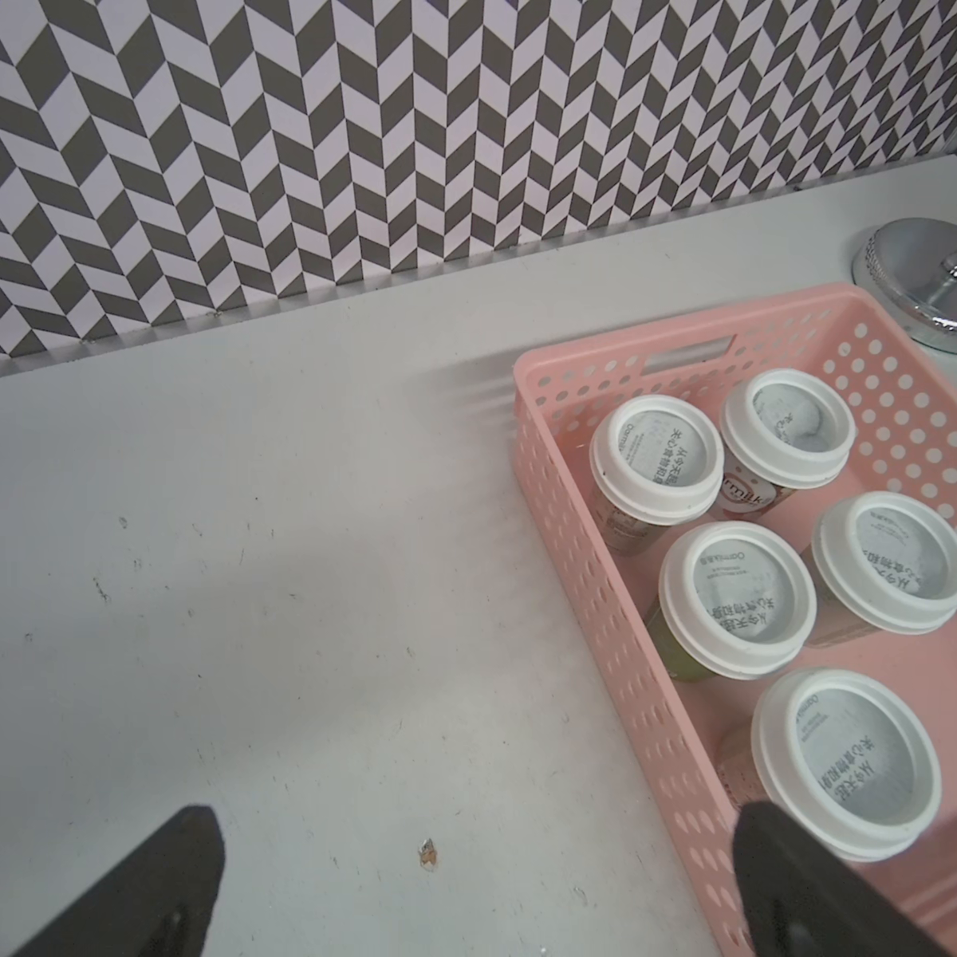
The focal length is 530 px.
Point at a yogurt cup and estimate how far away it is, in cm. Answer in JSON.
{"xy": [886, 556], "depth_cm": 28.2}
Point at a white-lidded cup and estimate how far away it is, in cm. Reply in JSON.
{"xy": [832, 752], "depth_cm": 23.6}
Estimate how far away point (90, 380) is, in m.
0.387
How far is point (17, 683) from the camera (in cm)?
29.1
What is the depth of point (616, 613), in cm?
26.8
